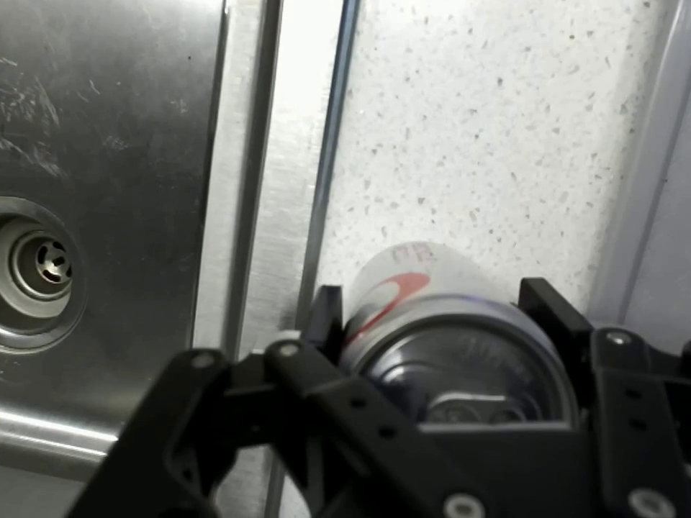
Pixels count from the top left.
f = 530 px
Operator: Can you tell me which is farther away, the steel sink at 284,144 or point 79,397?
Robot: point 79,397
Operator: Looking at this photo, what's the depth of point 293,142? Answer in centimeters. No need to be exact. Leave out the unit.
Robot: 21
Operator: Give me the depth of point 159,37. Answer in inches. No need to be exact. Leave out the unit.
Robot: 13
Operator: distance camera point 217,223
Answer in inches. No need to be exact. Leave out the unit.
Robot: 9
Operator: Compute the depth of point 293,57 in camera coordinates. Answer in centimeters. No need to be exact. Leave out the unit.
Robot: 20
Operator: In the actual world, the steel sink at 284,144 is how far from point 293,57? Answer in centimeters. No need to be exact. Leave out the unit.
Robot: 3
